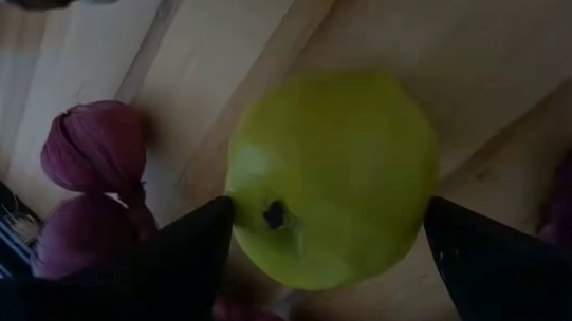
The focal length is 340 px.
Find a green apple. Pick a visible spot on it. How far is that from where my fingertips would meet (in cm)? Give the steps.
Where the fingertips would meet: at (333, 216), depth ≈ 11.0 cm
Green apple: at (333, 177), depth ≈ 9.0 cm
Forward = object depth − fingertip depth = 9.0 − 11.0 = -2.0 cm
Right of the fingertips ≈ -0.2 cm
Down from the fingertips ≈ -1.3 cm
Straight-line distance = √(forward² + right² + down²) = √((-2.0)² + (-0.2)² + (-1.3)²) = 2.4 cm
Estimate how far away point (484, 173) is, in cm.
13.0
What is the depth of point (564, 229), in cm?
11.7
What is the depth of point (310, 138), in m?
0.09
